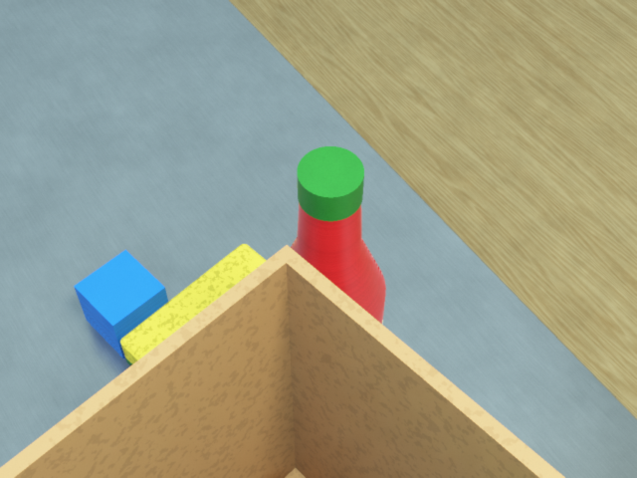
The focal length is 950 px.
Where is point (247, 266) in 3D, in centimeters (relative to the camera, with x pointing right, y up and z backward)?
(-4.8, -1.8, -64.0)

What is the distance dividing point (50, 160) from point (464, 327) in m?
0.340

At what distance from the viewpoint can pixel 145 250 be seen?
68.1cm

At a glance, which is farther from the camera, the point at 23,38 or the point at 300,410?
the point at 23,38

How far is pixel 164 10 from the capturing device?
2.744 feet

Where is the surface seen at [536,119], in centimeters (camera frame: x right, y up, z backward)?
(46.9, 25.5, -203.8)

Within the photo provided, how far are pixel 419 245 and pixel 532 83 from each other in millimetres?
1518

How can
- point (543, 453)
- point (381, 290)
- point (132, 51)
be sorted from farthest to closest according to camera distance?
1. point (132, 51)
2. point (543, 453)
3. point (381, 290)

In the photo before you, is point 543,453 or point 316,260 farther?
point 543,453

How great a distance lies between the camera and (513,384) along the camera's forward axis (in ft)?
2.024

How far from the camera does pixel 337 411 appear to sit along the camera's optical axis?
466mm

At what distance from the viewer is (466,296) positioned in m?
0.658

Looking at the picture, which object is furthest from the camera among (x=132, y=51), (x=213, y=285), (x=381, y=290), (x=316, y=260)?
(x=132, y=51)

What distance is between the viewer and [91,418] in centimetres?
36.3

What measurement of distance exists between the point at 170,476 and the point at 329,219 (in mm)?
145

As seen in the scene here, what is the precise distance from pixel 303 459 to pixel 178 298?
14.0cm

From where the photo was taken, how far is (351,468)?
501 millimetres

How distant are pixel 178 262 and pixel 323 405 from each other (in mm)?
233

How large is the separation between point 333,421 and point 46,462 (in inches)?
6.44

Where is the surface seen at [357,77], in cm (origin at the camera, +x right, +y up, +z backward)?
(8.8, 36.0, -211.5)

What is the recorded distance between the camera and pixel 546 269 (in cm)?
180.5

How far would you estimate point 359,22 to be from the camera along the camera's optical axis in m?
2.224

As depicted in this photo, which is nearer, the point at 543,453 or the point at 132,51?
the point at 543,453
